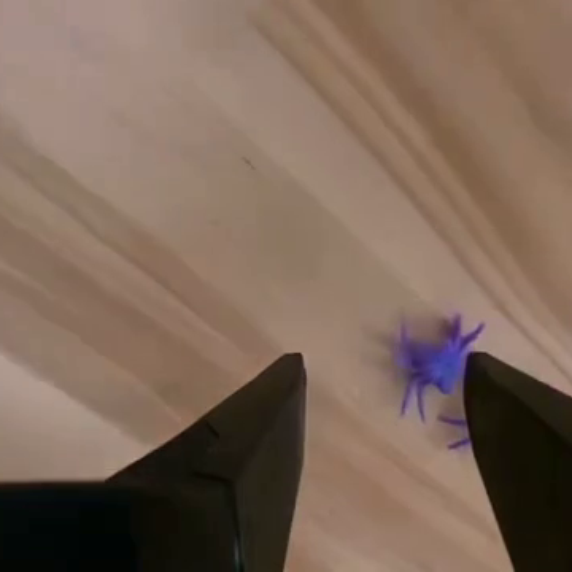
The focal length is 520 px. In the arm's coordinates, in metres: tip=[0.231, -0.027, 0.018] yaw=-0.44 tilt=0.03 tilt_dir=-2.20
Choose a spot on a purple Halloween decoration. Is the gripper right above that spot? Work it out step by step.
Purple Halloween decoration: at (431, 363)
Spot straight below the gripper: (384, 316)
Error right in the image: about 0.014 m
Error up in the image: about -0.015 m
Image right, in the arm's axes = (cos(yaw), sin(yaw)) = (cos(-0.44), sin(-0.44)) = (0.905, -0.426)
Image up, in the arm's axes = (-sin(yaw), cos(yaw)) = (0.426, 0.905)
Move = error right * image right + error up * image up = 0.014 * (0.905, -0.426) + (-0.015) * (0.426, 0.905) = (0.006, -0.020) m
Target = tip + move = (0.231, -0.027) + (0.006, -0.020) = (0.237, -0.047) m
Distance to move = sqrt(0.006^2 + (-0.020)^2) = 0.021 m
Lined up (within 0.02 m)? 0.021 >= 0.02, so no
